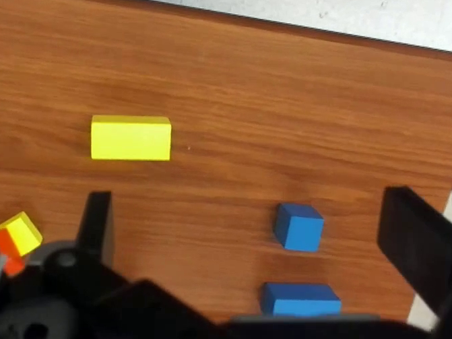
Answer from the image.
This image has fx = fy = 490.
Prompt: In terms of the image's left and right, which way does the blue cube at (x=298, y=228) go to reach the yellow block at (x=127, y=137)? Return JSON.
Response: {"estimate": "left"}

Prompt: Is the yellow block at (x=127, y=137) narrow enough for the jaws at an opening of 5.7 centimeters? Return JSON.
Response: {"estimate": true}

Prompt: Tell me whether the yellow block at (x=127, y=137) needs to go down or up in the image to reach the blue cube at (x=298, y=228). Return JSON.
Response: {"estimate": "down"}

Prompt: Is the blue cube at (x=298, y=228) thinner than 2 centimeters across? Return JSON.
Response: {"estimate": false}

